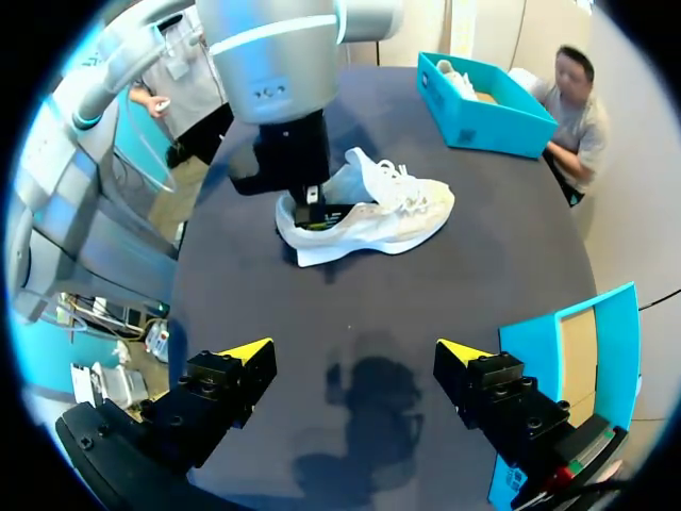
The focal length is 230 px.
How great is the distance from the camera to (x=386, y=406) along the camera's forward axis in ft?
0.922

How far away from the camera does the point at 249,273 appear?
37.6 cm

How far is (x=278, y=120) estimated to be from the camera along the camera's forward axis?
136 mm

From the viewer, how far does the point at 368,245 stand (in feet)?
1.126

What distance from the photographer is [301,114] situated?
0.447ft

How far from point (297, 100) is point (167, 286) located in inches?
33.24

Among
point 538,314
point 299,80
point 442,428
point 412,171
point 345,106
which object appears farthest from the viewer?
point 345,106

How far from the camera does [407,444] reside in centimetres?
25.3

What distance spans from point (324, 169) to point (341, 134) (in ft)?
1.185

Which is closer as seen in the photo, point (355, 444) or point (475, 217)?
point (355, 444)

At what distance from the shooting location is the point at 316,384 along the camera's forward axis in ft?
0.986

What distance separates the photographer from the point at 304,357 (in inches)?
12.49

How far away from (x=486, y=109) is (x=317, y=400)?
2.056 ft

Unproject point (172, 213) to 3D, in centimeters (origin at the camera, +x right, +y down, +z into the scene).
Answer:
(-164.5, -43.7, 148.9)

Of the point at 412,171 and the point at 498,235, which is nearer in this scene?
the point at 498,235

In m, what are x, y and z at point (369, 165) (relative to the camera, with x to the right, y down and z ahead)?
(0.016, -0.111, 0.240)

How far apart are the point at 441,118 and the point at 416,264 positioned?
1.277ft

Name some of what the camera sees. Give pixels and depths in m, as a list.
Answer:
- white sneaker (388, 223): 0.312 m
